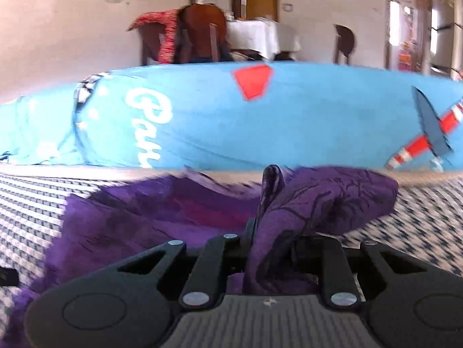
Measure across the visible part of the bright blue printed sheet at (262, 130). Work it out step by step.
Physical size ≈ 15.8 cm
Endpoints: (262, 64), (262, 168)
Size in pixels = 168 - 64 = 104 px
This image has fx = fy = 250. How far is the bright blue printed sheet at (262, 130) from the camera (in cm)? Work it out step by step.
Distance = focal length · physical size / size in pixels = 250 · 15.8 / 104 = 38.0 cm
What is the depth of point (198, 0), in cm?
208.8
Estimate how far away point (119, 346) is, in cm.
3.4
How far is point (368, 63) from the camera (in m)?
3.407
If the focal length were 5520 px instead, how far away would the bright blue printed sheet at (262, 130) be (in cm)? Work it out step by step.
Distance = focal length · physical size / size in pixels = 5520 · 15.8 / 104 = 838.6 cm
